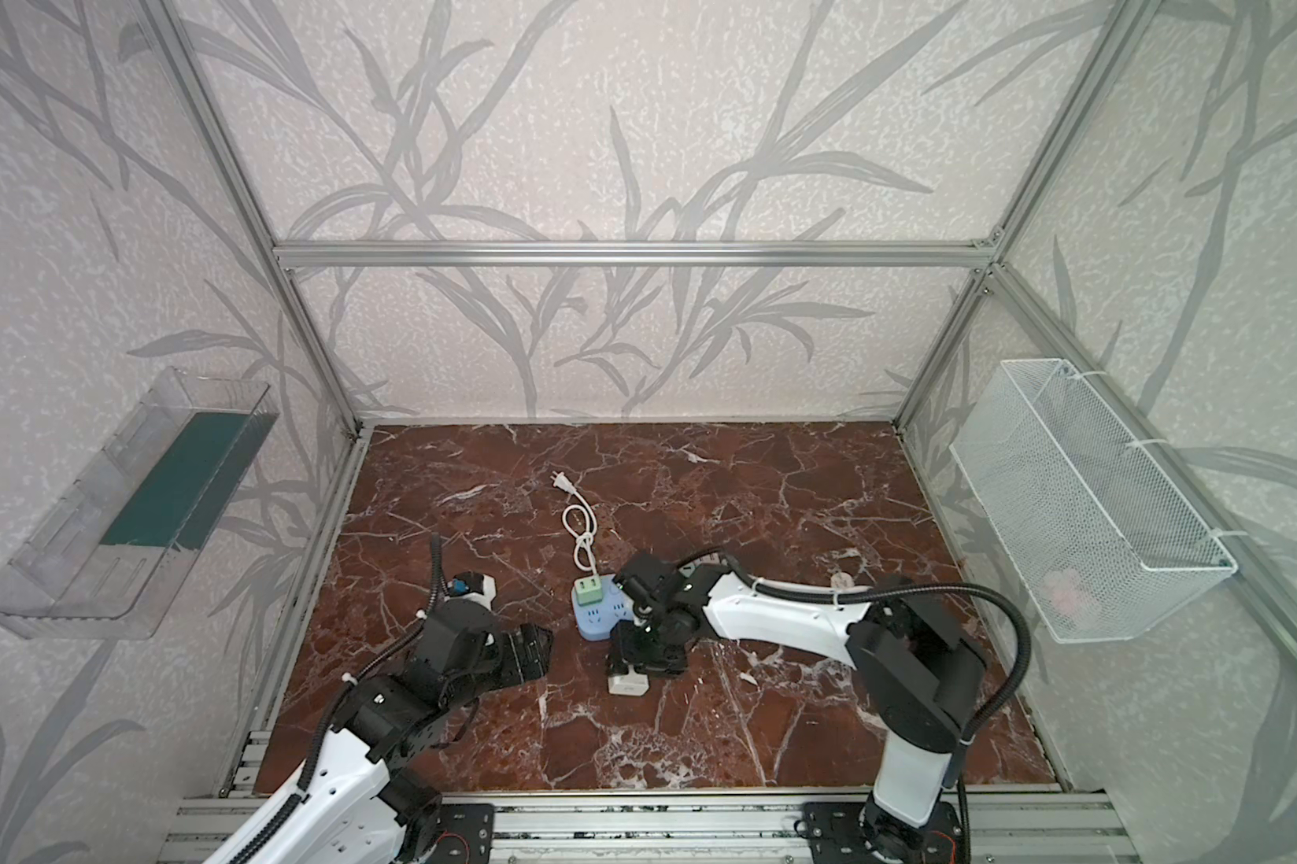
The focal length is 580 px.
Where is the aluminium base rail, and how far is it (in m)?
(533, 837), 0.767 m
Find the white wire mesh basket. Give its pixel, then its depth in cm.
(1123, 563), 61.5 cm
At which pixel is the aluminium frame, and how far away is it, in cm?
(753, 835), 76.8 cm
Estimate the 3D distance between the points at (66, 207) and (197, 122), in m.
0.26
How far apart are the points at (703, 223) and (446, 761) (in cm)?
91.4
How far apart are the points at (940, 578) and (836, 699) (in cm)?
31.2
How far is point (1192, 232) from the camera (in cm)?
67.4
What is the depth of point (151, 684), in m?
0.74
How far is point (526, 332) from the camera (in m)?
1.12
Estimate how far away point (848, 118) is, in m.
0.84
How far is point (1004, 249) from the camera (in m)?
0.95
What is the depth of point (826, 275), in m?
1.03
